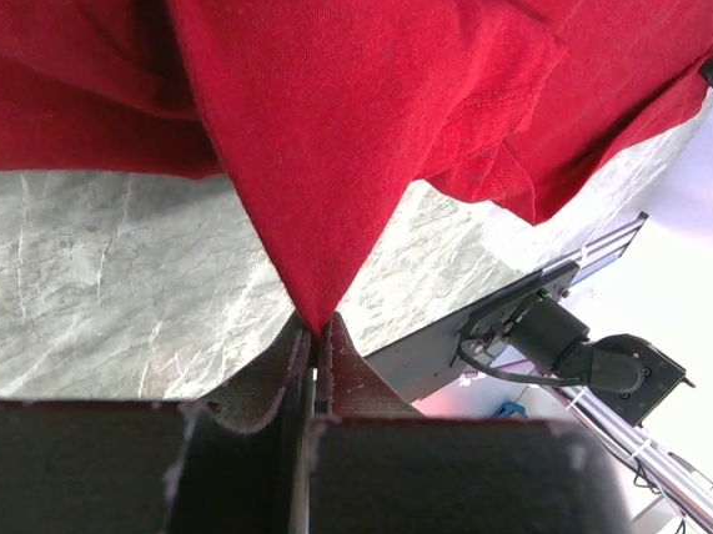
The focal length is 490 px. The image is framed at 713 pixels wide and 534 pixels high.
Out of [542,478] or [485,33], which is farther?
[485,33]

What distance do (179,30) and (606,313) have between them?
2.539ft

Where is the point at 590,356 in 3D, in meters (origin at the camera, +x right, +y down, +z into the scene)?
(0.207, 0.079, 0.438)

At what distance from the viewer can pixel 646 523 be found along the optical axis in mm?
744

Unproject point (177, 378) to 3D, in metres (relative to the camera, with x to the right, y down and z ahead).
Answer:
(-0.083, 0.052, 0.225)

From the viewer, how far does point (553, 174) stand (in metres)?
0.346

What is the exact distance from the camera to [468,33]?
0.173m

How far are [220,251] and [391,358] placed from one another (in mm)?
218

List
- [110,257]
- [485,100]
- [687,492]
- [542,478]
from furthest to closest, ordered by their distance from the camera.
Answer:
[687,492]
[485,100]
[110,257]
[542,478]

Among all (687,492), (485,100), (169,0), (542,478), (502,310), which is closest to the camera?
(542,478)

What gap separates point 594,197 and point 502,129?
0.291 meters

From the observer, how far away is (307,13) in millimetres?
133

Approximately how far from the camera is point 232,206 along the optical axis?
0.598 feet

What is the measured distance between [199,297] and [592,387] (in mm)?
372

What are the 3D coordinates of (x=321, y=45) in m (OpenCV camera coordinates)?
(-0.010, -0.064, 0.139)

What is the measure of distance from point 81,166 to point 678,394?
0.460 meters

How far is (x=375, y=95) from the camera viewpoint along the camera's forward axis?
15.4 centimetres

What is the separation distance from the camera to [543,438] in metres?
0.033

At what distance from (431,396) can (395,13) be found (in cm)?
42.9

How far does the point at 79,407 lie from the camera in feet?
0.109

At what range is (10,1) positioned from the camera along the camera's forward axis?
0.309 ft

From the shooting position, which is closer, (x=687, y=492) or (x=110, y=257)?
(x=110, y=257)

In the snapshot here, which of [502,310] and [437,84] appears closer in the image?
[437,84]
